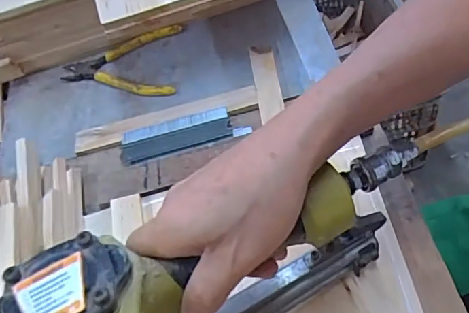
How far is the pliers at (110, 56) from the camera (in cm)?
57.7
